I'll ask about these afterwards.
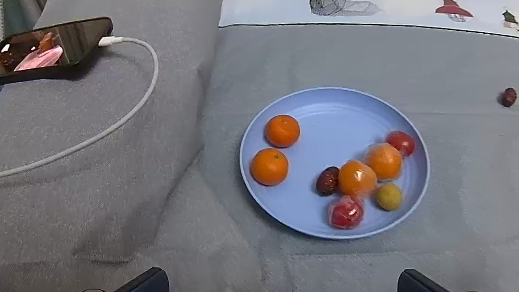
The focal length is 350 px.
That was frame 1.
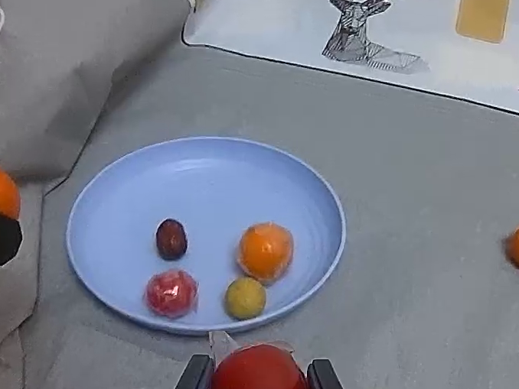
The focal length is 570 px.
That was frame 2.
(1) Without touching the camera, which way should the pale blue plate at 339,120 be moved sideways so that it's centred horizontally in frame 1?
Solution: left
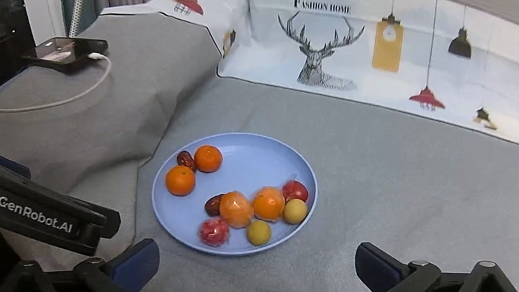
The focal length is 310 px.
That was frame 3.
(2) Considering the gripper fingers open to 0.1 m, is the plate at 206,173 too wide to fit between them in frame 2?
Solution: yes
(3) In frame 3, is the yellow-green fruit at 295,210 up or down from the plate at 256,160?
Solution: down
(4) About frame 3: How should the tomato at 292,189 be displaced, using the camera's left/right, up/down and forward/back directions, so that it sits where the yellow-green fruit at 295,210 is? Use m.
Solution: 0.000 m to the right, 0.021 m down, 0.022 m back
